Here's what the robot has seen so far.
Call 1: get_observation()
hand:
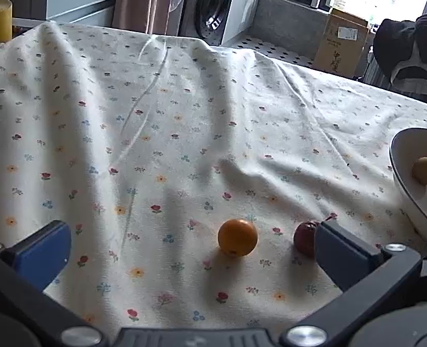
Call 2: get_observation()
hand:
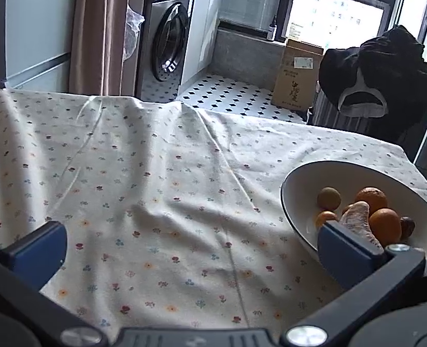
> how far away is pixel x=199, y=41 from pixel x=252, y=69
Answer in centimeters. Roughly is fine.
55 cm.
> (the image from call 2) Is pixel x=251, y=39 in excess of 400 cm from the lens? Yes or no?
No.
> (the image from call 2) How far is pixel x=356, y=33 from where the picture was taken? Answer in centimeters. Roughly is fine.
261 cm.
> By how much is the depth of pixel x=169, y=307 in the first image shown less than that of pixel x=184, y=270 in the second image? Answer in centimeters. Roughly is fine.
12 cm.
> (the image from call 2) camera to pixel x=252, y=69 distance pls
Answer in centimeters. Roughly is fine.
282 cm.
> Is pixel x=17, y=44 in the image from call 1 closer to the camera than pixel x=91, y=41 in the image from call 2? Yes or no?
Yes.
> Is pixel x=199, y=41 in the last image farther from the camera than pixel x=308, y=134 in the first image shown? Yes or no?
Yes.
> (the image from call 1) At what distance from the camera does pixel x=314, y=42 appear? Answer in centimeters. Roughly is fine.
259 cm.
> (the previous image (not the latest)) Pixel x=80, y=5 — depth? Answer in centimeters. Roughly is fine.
95 cm.
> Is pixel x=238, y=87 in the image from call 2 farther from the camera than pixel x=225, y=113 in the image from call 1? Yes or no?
Yes.
